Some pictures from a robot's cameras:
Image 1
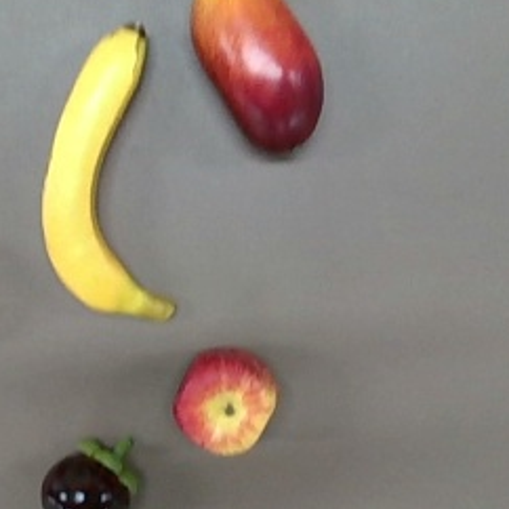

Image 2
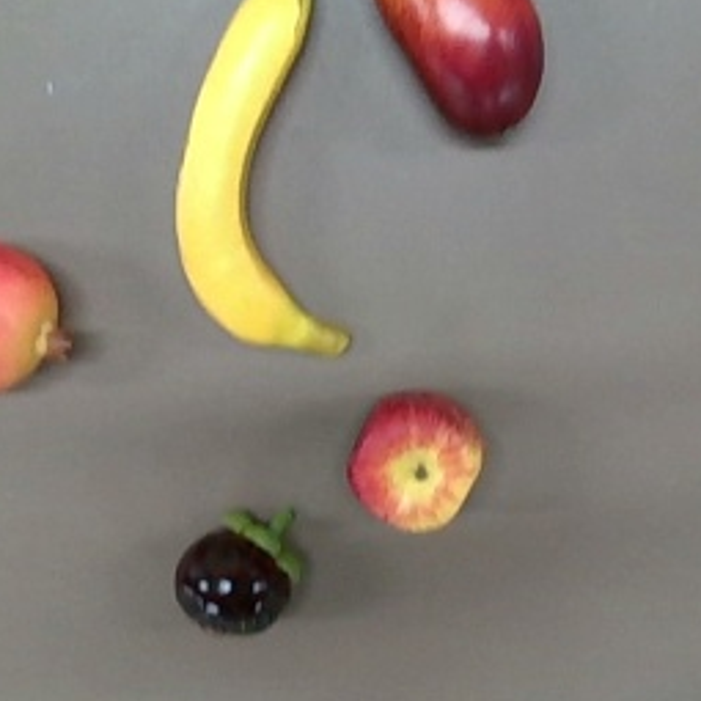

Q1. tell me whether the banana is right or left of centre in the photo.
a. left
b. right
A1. a. left

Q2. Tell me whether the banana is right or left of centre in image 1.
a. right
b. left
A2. b. left

